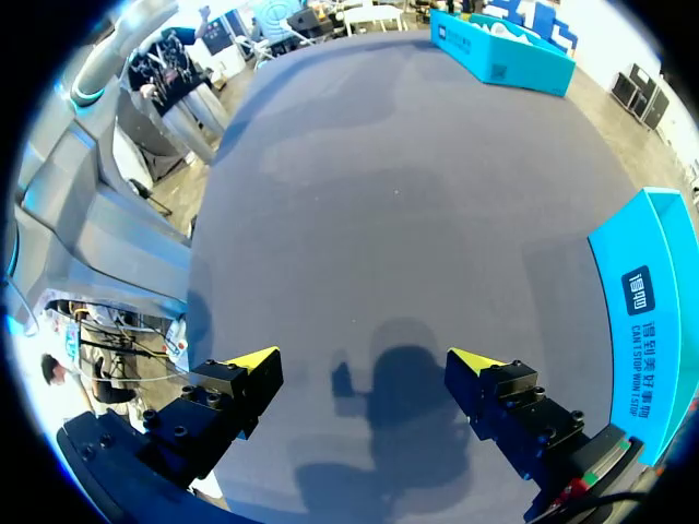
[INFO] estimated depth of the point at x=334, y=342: 24.5 cm.
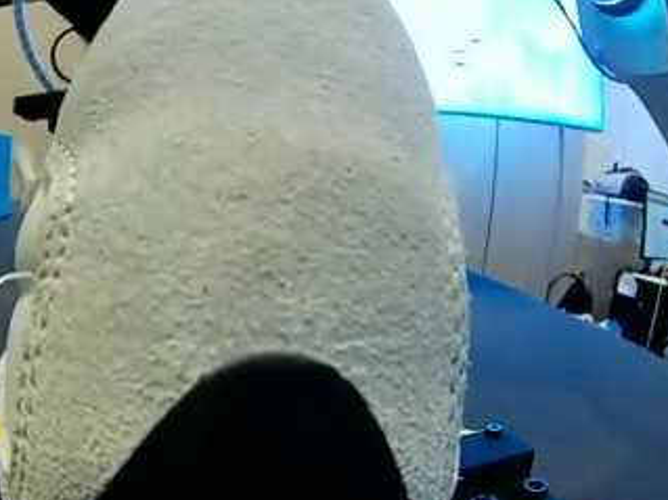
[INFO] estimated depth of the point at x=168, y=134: 6.1 cm.
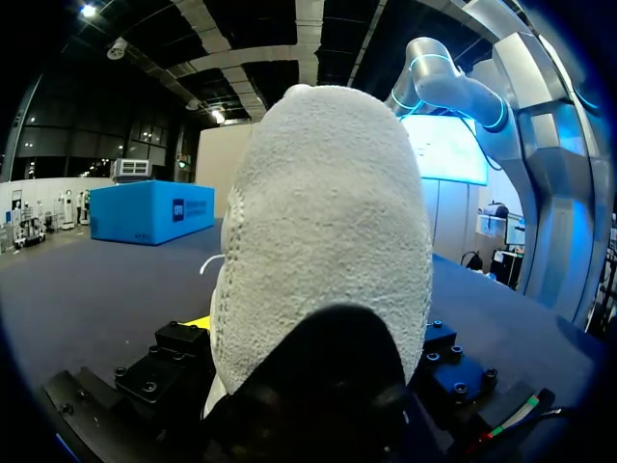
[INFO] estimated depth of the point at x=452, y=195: 207.9 cm.
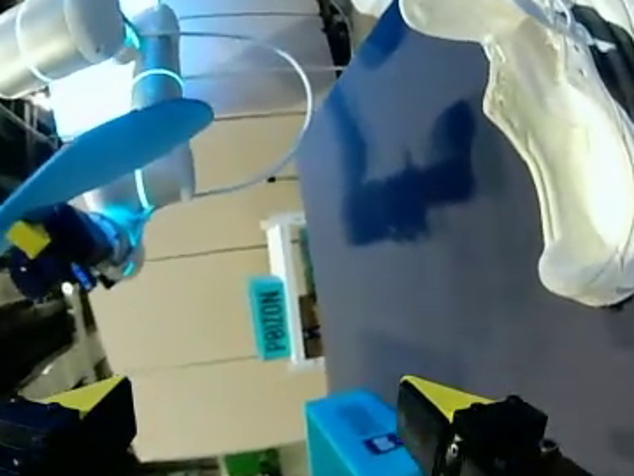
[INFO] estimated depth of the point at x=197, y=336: 231.4 cm.
